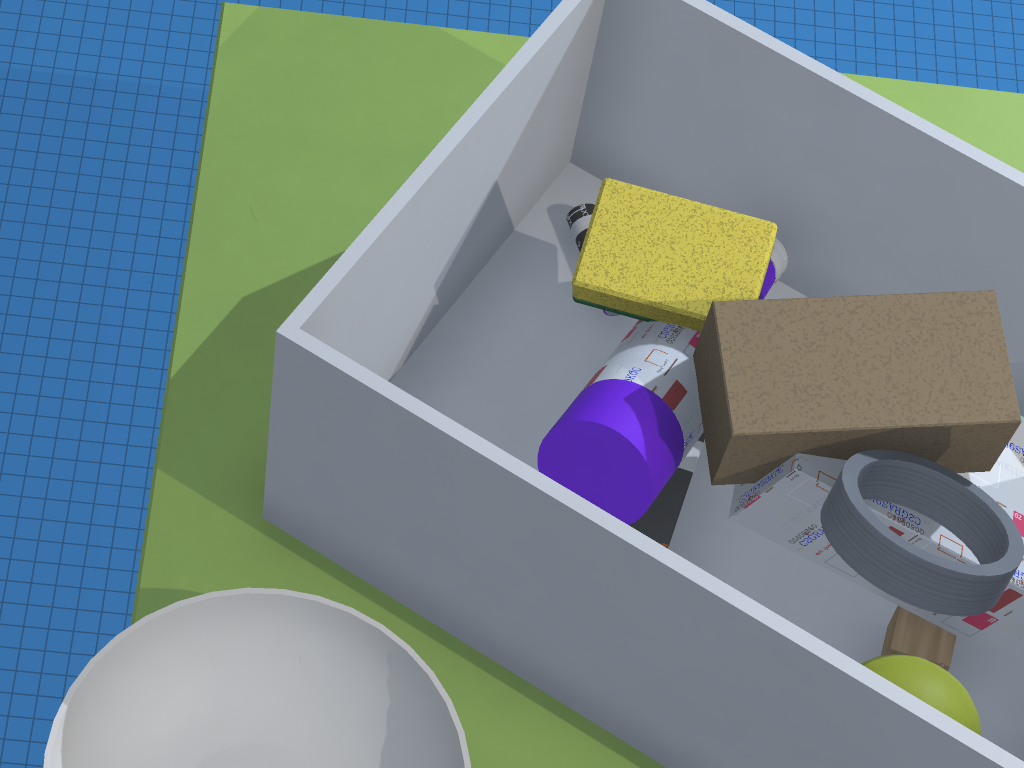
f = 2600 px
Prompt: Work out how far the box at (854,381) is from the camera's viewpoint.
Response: 1.22m

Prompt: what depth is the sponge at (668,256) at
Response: 1.28m

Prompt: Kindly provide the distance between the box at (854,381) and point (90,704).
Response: 0.39m

